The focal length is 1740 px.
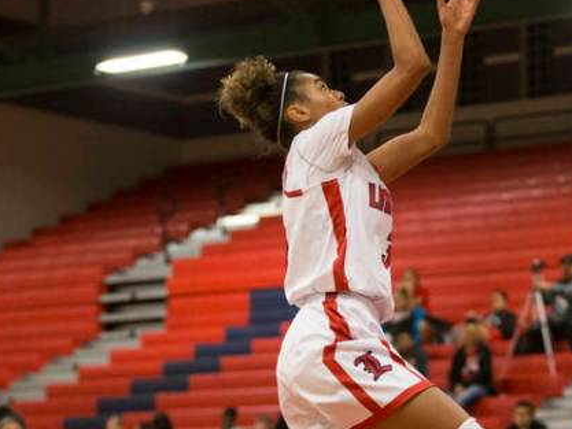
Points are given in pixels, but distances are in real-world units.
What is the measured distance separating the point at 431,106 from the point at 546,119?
1967 cm

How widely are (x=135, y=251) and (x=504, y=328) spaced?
804cm

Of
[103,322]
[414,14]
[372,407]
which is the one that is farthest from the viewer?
[103,322]

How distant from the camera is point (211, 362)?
2077cm

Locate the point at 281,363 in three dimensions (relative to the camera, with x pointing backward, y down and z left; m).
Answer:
(-5.29, 0.45, 0.01)

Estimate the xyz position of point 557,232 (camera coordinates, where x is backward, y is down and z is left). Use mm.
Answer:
(-20104, 203, -3157)

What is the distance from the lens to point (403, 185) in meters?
23.4

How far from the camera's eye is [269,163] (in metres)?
26.4

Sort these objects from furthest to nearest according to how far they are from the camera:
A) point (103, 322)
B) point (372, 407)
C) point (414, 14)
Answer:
1. point (103, 322)
2. point (414, 14)
3. point (372, 407)

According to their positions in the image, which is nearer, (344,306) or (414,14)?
(344,306)

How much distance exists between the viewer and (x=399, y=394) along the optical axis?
16.8ft

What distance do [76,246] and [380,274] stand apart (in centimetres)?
2006

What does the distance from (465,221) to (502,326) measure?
152 inches

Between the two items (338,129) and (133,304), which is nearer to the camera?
(338,129)

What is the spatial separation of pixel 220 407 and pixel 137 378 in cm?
193

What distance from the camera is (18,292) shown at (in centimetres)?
2434

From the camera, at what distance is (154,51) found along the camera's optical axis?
19.4 metres

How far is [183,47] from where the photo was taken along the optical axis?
19.8 metres

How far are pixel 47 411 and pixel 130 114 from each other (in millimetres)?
8410

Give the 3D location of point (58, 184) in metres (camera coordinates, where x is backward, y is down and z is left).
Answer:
(-27.10, -0.46, 3.48)

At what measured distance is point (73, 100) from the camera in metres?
27.5

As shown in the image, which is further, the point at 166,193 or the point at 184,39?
the point at 166,193

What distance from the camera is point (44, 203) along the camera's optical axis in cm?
2680
